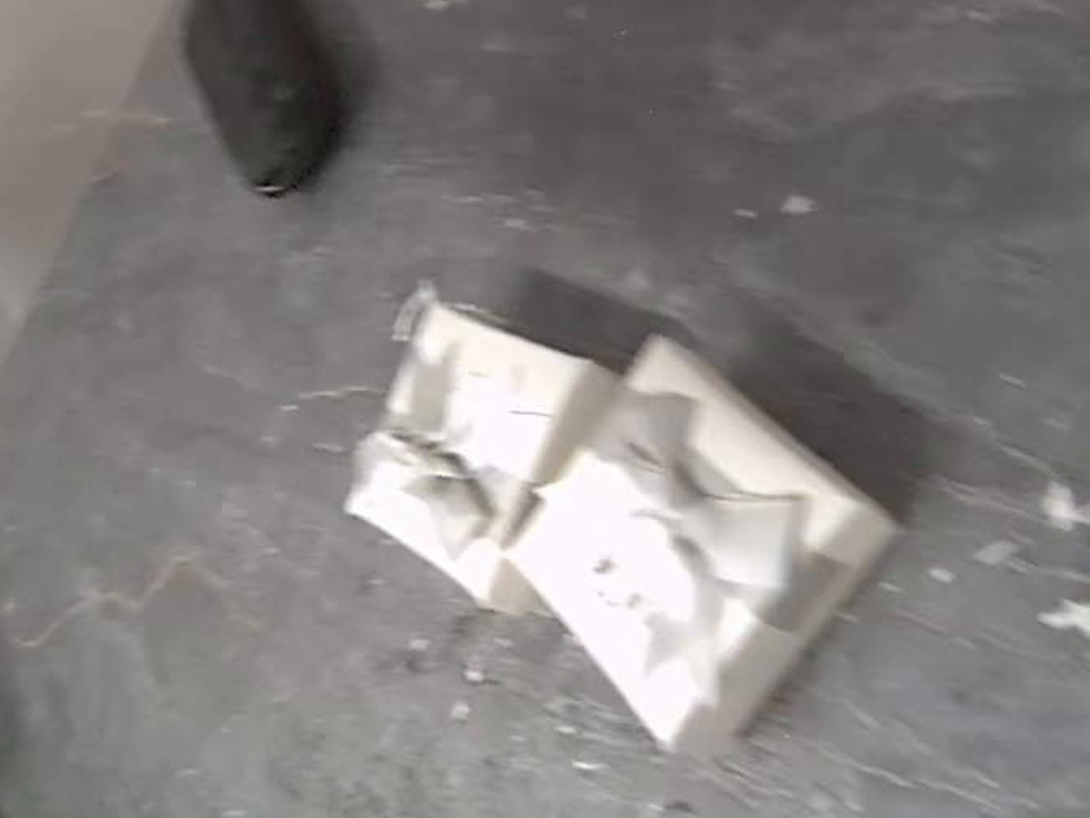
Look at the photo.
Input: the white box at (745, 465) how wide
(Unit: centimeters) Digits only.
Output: 7.5
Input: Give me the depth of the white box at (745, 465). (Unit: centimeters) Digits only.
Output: 26.8
